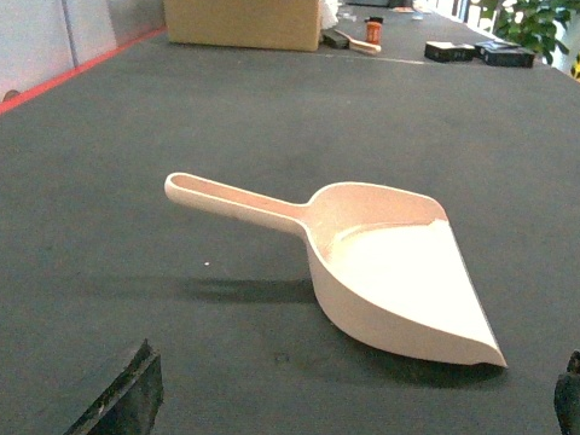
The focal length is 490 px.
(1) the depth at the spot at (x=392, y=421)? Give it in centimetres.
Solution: 32.2
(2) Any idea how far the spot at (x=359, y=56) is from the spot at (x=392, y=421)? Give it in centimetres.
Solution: 129.1
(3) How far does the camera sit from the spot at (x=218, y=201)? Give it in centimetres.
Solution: 40.6
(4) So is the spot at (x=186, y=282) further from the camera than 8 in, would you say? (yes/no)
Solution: yes
